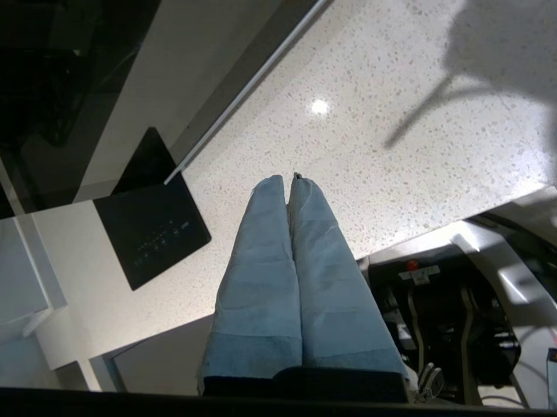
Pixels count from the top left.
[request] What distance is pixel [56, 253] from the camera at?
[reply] 99.6cm
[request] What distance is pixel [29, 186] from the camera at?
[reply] 34.3cm
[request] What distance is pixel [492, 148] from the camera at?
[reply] 29.6cm
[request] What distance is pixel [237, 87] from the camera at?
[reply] 37.7cm
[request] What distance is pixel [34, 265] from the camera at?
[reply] 105.8cm
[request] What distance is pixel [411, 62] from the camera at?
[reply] 31.8cm
